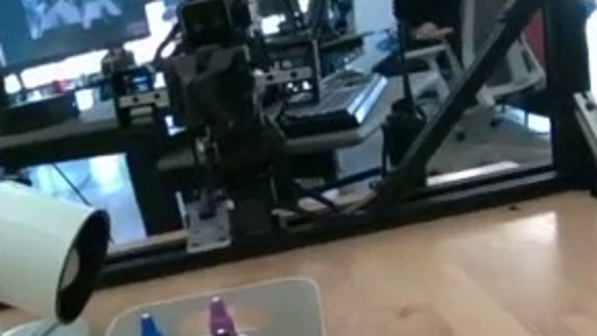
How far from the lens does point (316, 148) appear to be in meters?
1.02

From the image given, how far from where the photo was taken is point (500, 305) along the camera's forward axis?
54.6 centimetres

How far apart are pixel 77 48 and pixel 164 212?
48.1 centimetres

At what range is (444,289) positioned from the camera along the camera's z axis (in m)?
0.60

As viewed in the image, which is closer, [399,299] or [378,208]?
[399,299]

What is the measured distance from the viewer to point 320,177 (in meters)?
1.05

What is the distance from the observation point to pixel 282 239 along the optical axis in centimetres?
76.8

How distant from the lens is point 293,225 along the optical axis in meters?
0.80

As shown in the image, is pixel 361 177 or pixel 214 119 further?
pixel 361 177

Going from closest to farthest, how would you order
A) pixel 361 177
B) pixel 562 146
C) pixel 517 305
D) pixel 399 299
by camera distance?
pixel 517 305
pixel 399 299
pixel 562 146
pixel 361 177

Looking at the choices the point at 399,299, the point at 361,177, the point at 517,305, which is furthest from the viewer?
the point at 361,177

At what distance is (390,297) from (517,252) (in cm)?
13.9

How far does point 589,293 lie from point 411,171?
28.9 cm

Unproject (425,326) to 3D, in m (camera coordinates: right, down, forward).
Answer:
(0.100, 0.126, 0.534)

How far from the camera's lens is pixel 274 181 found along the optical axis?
0.79 metres

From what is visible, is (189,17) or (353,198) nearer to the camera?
(189,17)

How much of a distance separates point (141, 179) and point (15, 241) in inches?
26.23

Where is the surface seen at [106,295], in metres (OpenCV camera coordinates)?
(-0.215, 0.142, 0.726)

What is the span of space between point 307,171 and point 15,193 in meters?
0.55

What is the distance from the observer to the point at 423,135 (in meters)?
0.78

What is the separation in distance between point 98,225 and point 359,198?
1.133 ft

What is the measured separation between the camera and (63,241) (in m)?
0.55

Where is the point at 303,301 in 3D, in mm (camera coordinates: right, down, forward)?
(3, 92, 459)
